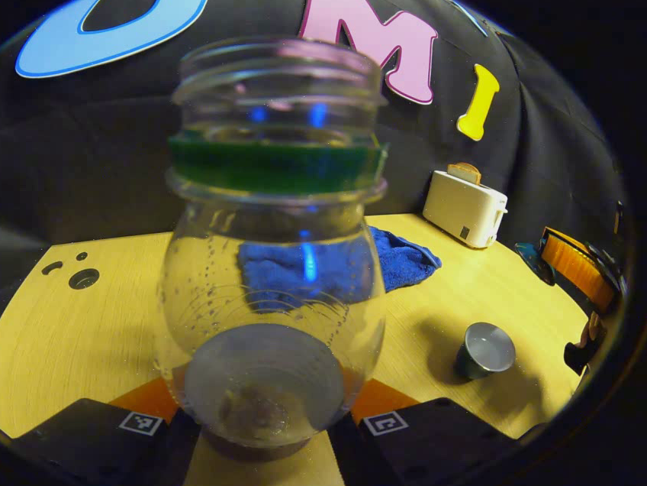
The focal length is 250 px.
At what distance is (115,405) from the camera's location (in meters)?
0.053

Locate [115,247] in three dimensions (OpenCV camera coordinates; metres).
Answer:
(-0.312, 0.004, 0.273)

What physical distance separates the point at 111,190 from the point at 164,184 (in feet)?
0.255

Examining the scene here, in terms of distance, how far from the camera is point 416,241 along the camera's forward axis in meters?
0.498

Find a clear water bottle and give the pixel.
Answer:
(274, 277)

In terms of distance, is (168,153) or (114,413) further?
(168,153)

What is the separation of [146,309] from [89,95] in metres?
0.300

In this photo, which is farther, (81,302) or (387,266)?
(387,266)

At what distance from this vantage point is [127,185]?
23.5cm

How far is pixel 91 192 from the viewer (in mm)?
208

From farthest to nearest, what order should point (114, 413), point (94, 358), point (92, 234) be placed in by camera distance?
point (92, 234) > point (94, 358) > point (114, 413)

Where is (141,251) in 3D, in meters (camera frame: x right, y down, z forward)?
(-0.262, 0.012, 0.283)

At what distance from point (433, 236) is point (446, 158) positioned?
0.221m

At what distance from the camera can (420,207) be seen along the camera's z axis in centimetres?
62.0

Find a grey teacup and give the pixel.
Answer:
(486, 350)

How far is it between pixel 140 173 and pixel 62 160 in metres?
0.118

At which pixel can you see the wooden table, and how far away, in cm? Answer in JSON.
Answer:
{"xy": [75, 338], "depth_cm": 13.1}

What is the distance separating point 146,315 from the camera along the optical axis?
0.198 m

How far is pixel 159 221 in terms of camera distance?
30.2cm

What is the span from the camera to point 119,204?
0.246 m
